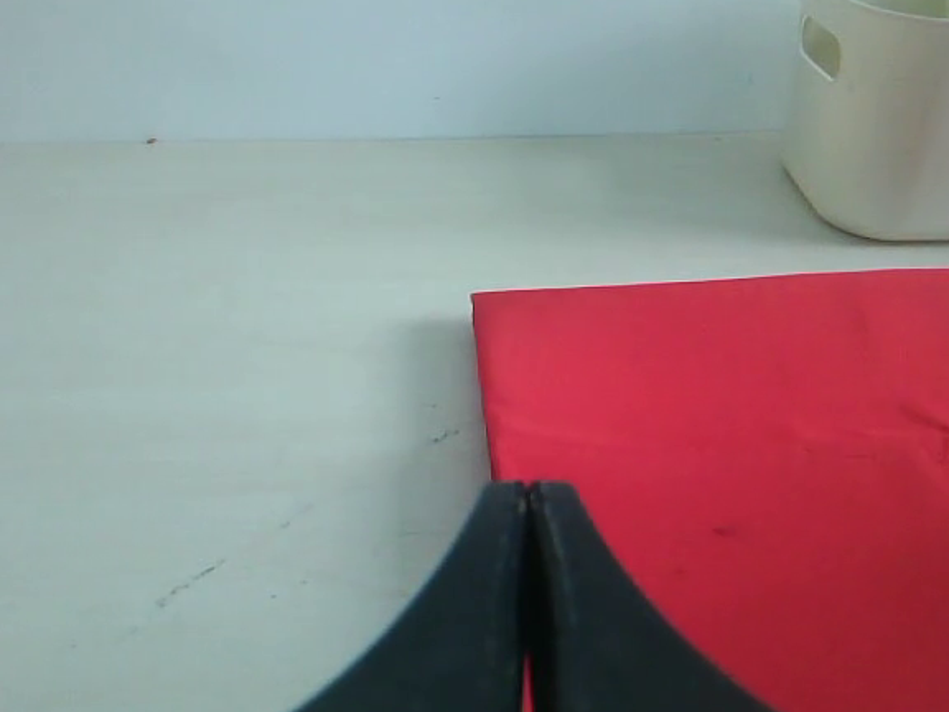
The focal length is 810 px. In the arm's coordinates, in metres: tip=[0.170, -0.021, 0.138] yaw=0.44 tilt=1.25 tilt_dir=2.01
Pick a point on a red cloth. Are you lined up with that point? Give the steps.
Red cloth: pixel (811, 459)
Spot straight below the gripper: below the image
Error right in the image ~ 0.122 m
Error up in the image ~ 0.159 m
Image right, in the arm's axes = (cos(yaw), sin(yaw)) = (cos(0.44), sin(0.44)) = (0.905, 0.426)
Image up, in the arm's axes = (-sin(yaw), cos(yaw)) = (-0.426, 0.905)
Move = error right * image right + error up * image up = 0.122 * (0.905, 0.426) + 0.159 * (-0.426, 0.905) = (0.043, 0.196) m
Goal = tip + move = (0.170, -0.021) + (0.043, 0.196) = (0.213, 0.175) m
Length of the move = sqrt(0.043**2 + 0.196**2) = 0.201 m
Lined up (within 0.02 m)? 0.201 >= 0.02, so no
